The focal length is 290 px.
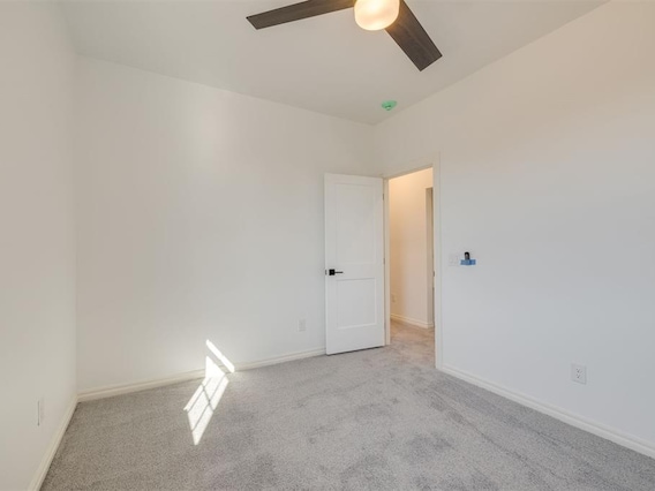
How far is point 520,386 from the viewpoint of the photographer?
2401mm

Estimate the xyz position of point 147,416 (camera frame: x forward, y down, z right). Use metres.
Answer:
(2.12, 1.26, -1.33)

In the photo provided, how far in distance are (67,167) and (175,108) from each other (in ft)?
3.43

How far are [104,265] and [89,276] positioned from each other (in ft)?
0.43

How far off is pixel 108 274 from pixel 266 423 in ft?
5.82

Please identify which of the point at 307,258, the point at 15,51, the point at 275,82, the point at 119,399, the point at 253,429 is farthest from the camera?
the point at 307,258

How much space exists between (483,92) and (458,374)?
2584mm

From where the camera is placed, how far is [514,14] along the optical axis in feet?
6.73

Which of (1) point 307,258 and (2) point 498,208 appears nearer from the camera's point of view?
(2) point 498,208

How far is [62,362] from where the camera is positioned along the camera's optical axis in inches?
75.4

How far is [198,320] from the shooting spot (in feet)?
9.09

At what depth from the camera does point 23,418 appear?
1.33 meters

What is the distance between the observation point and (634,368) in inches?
73.7

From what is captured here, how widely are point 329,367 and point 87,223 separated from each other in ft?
8.40

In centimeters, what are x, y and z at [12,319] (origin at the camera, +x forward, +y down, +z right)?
(124, 33, -138)

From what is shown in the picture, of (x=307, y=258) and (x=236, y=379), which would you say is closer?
(x=236, y=379)

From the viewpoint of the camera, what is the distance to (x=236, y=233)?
117 inches

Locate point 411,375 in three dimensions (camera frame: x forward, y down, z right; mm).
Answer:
(2870, 1249, 797)

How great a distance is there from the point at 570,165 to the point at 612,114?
13.8 inches

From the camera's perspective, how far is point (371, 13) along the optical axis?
145 cm

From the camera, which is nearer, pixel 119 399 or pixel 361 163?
pixel 119 399

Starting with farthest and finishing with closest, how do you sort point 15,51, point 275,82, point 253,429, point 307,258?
1. point 307,258
2. point 275,82
3. point 253,429
4. point 15,51

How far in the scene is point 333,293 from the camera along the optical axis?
11.2ft
